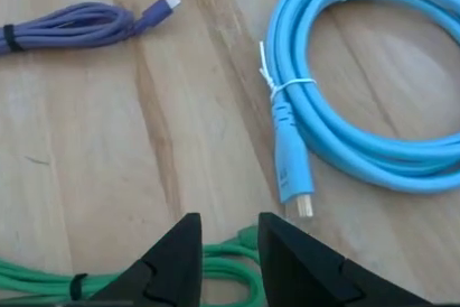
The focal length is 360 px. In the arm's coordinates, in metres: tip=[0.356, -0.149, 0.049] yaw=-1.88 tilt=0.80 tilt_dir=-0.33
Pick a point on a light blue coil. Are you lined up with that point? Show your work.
Light blue coil: pixel (415, 68)
Going straight down, the gripper lands at: (217, 256)
Offset right in the image ≈ 0.111 m
Offset up in the image ≈ 0.102 m
Image right, in the arm's axes = (cos(yaw), sin(yaw)) = (cos(-1.88), sin(-1.88)) = (-0.304, -0.953)
Image up, in the arm's axes = (-sin(yaw), cos(yaw)) = (0.953, -0.304)
Move = offset right · image right + offset up · image up = 0.111 · (-0.304, -0.953) + 0.102 · (0.953, -0.304) = (0.063, -0.137) m
Goal = tip + move = (0.356, -0.149) + (0.063, -0.137) = (0.419, -0.286) m
Length of the move = √(0.063² + (-0.137)²) = 0.151 m
Lined up (within 0.02 m)? 0.151 ≥ 0.02, so no
